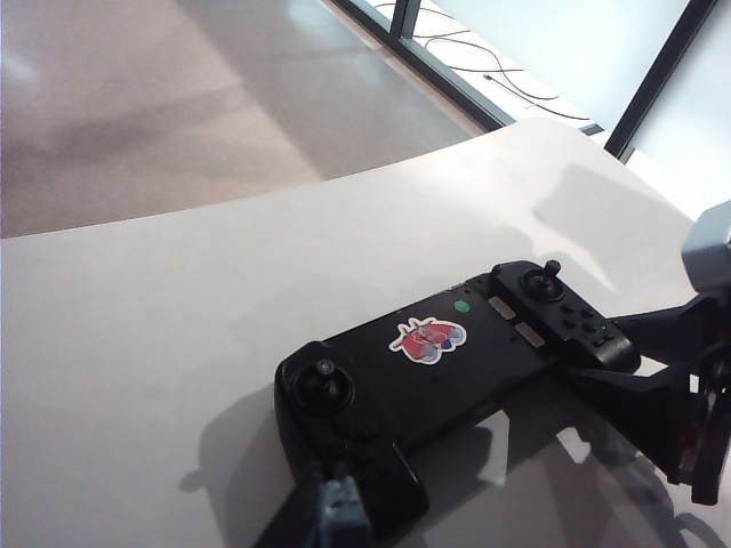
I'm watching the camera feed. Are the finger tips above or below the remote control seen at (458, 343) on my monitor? The finger tips appear below the remote control seen at (458, 343) in the image.
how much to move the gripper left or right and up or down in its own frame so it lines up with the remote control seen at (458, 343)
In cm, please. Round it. Move 6 centimeters to the right and 11 centimeters down.
